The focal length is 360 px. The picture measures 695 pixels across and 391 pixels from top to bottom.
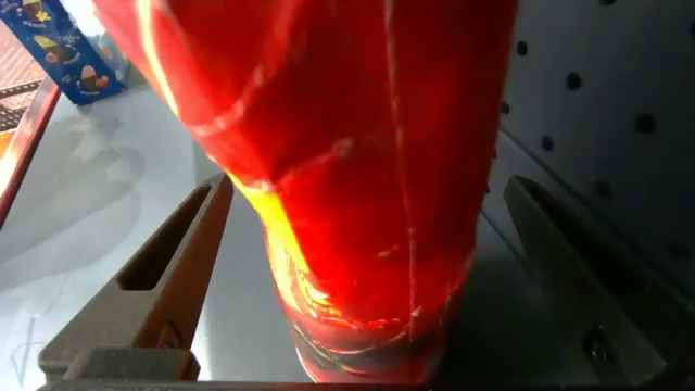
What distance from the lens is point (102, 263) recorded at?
215mm

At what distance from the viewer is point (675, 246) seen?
100 millimetres

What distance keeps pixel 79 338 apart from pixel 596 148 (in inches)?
5.67

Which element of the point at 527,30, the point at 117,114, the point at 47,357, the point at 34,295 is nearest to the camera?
the point at 47,357

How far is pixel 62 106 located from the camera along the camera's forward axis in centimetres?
33.8

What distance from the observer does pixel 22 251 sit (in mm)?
228

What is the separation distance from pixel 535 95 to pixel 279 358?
0.16m

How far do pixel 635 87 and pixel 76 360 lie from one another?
0.14 m

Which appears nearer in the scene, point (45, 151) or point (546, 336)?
point (546, 336)

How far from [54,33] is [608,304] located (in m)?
0.39

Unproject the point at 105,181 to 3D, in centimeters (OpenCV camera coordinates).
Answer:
(-18.0, -1.1, 26.3)

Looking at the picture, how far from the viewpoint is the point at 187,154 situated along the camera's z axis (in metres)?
0.27

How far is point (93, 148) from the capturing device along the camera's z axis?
29.1 cm

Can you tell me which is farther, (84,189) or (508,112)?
(84,189)

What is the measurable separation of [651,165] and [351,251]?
9.2 cm

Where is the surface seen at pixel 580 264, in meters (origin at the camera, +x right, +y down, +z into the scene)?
(0.054, 0.016, 0.083)

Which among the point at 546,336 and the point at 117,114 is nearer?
the point at 546,336

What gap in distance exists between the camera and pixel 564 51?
0.367ft

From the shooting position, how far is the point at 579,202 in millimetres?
127

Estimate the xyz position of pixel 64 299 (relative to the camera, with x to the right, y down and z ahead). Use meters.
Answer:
(-0.162, 0.059, 0.202)

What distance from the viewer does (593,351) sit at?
0.263 feet

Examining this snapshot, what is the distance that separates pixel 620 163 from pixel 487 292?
8.6cm

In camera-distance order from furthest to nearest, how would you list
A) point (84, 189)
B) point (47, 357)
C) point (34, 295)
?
point (84, 189), point (34, 295), point (47, 357)
